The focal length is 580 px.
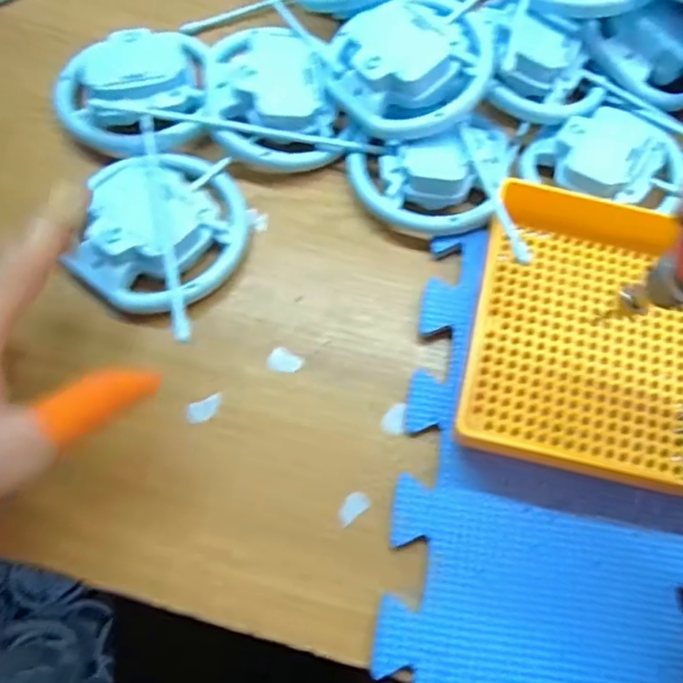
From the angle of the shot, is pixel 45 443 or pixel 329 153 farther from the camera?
pixel 329 153

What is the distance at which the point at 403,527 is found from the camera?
11.43 inches

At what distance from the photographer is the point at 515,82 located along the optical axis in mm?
356

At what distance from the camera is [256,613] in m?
0.291

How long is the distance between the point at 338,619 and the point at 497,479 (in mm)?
102

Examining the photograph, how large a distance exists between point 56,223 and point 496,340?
216 mm

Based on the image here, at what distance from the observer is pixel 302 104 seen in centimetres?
35.4

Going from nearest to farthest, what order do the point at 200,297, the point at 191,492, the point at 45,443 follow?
the point at 45,443
the point at 191,492
the point at 200,297

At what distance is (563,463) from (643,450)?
0.135ft

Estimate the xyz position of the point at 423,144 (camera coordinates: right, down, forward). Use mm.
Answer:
(50, -120, 342)

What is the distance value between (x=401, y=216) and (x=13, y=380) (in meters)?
0.228

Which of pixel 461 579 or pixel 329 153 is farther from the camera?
pixel 329 153

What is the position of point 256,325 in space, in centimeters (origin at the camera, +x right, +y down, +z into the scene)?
(-4.8, -1.0, 34.6)

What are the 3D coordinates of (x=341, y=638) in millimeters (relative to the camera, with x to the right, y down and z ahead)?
(1, 139, 283)

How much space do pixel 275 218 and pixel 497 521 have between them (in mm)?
219

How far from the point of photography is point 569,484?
0.962 ft

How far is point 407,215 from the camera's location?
341mm

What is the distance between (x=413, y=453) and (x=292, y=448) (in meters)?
0.064

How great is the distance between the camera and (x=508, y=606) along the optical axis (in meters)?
0.278

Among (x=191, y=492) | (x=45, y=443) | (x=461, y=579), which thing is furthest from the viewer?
(x=191, y=492)

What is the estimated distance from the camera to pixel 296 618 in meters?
0.289

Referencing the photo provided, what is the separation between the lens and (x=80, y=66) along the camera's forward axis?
15.20 inches

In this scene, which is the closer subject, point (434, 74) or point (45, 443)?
point (45, 443)
